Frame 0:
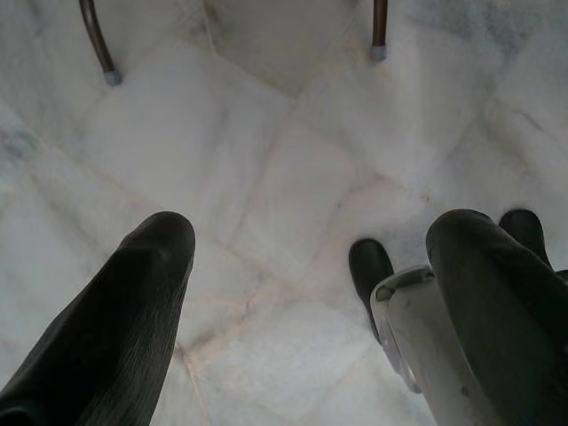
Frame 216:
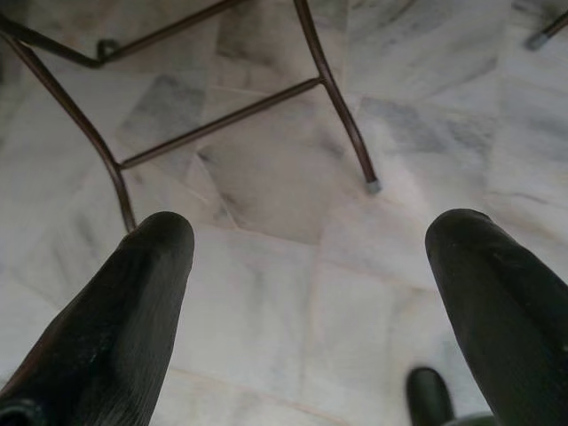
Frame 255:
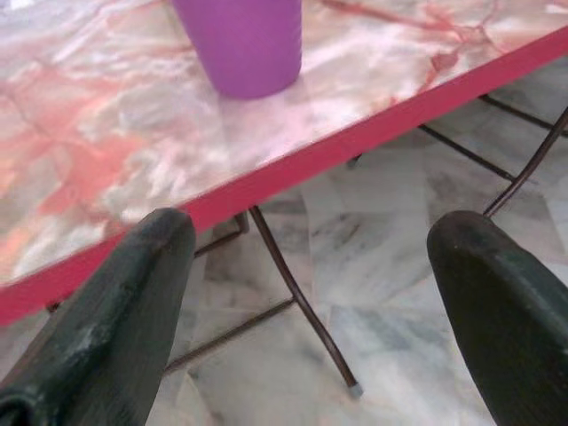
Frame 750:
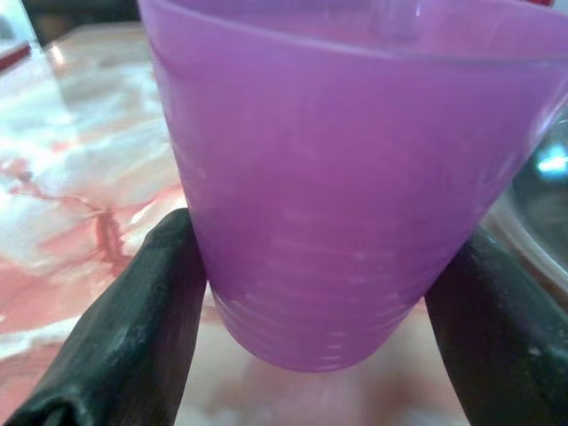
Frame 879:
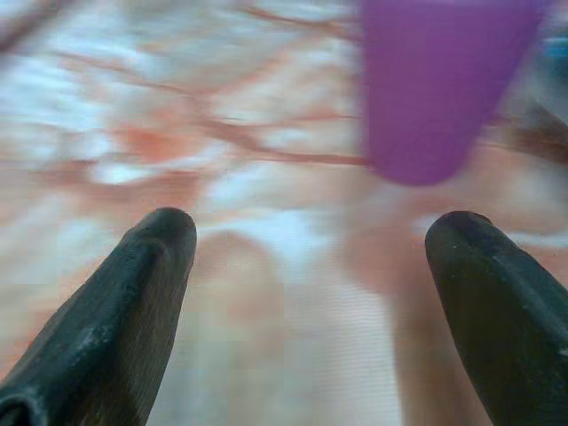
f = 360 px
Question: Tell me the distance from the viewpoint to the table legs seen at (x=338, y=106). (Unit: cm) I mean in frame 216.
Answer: 63.5 cm

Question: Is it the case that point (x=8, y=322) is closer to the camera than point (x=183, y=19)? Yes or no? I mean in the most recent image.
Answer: Yes

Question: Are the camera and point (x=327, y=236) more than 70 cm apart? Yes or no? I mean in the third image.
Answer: Yes

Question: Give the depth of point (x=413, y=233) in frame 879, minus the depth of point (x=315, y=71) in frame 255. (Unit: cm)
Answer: -7.1 cm

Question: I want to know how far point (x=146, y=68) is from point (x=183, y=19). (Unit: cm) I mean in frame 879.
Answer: 10.8 cm

